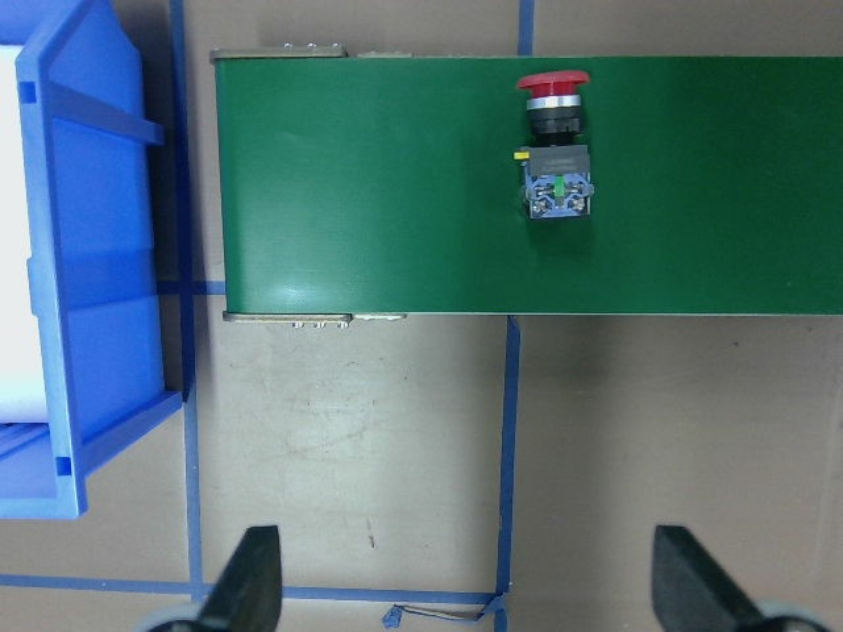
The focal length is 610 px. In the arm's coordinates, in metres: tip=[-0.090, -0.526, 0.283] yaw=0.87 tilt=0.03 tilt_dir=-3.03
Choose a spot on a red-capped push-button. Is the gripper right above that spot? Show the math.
Red-capped push-button: at (545, 84)
Where the gripper would land: (453, 359)
Gap right in the image ≈ 0.053 m
Gap up in the image ≈ 0.169 m
Image right, in the arm's axes = (cos(yaw), sin(yaw)) = (cos(0.87), sin(0.87)) = (0.645, 0.764)
Image up, in the arm's axes = (-sin(yaw), cos(yaw)) = (-0.764, 0.645)
Move = gap right · image right + gap up · image up = 0.053 · (0.645, 0.764) + 0.169 · (-0.764, 0.645) = (-0.095, 0.149) m
New position = tip + move = (-0.090, -0.526) + (-0.095, 0.149) = (-0.185, -0.377) m
Length of the move = √((-0.095)² + 0.149²) = 0.177 m
Lined up (within 0.02 m)? 0.177 ≥ 0.02, so no
